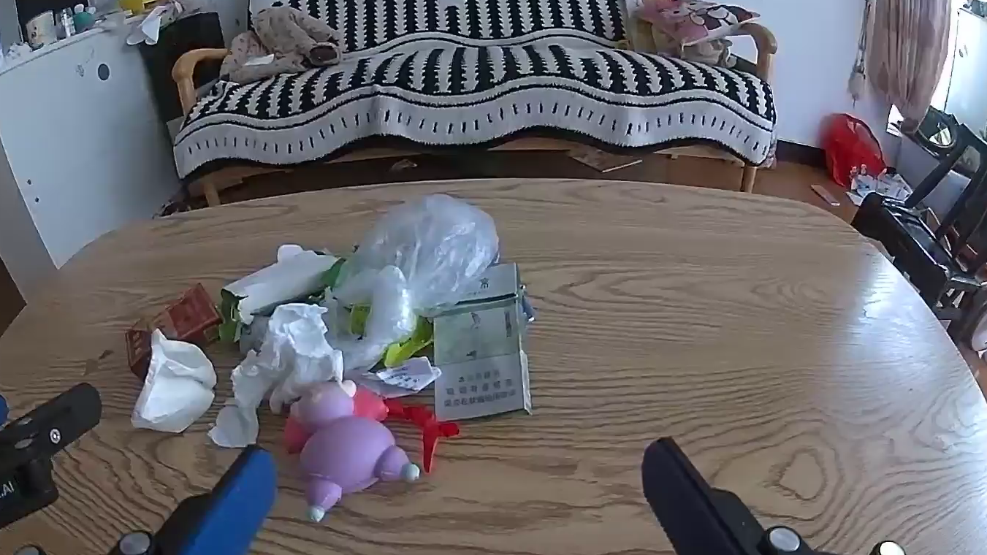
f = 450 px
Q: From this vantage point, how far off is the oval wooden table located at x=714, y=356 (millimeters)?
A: 291 mm
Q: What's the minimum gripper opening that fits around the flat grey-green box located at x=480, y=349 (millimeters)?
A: 56 mm
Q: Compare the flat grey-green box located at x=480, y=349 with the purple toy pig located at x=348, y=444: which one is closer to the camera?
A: the purple toy pig
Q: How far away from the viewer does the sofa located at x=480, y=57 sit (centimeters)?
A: 98.7 cm
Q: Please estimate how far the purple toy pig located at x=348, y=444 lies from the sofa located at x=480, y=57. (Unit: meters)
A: 1.065 m
